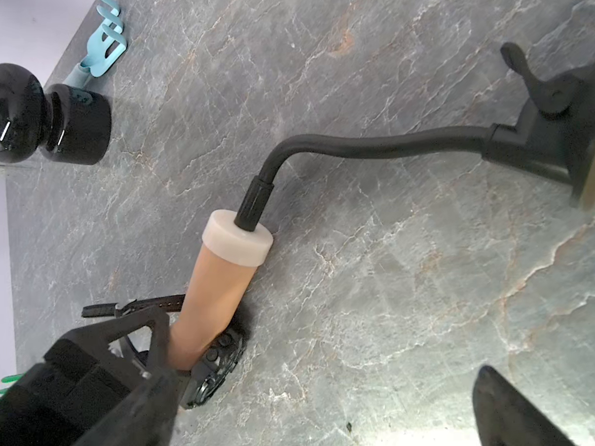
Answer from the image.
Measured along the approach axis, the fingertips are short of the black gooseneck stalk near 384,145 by 127 mm.
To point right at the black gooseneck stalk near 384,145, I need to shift 35 mm to the right and 27 mm up.
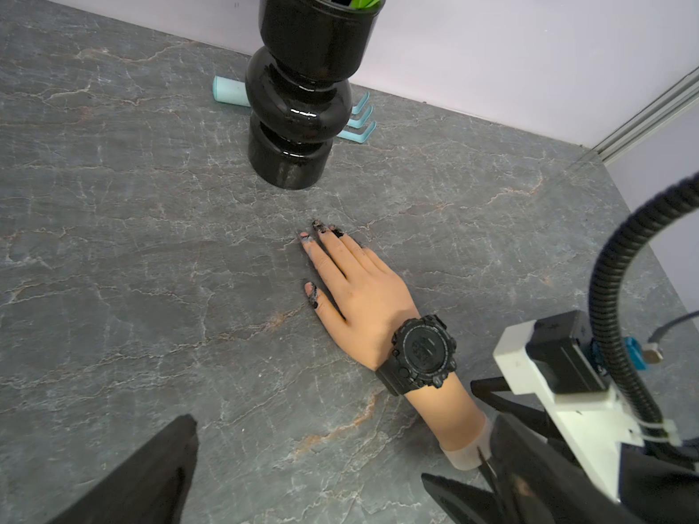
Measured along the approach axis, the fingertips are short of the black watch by 125 mm.
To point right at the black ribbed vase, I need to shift 34 mm to the left and 83 mm up.
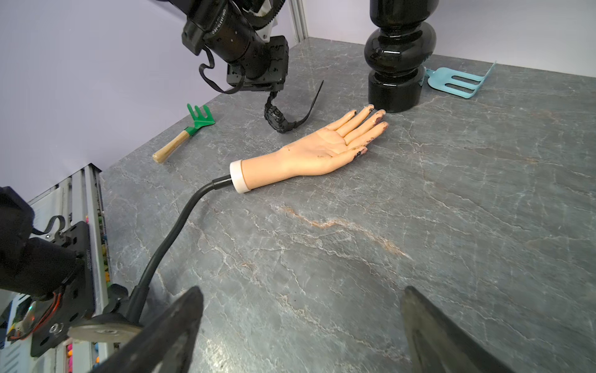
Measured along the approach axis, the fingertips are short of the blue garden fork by 346 mm.
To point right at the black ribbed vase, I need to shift 143 mm to the right and 95 mm up.
